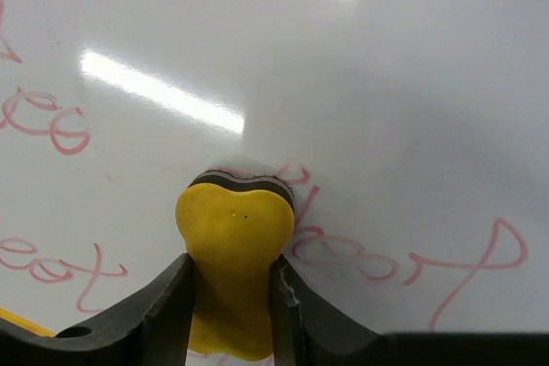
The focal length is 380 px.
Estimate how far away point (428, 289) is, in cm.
15.6
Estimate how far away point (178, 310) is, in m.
0.117
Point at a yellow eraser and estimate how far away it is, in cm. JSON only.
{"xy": [233, 231], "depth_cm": 12.8}
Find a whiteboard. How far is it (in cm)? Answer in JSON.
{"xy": [376, 89], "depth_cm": 13.3}
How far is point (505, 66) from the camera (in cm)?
12.4
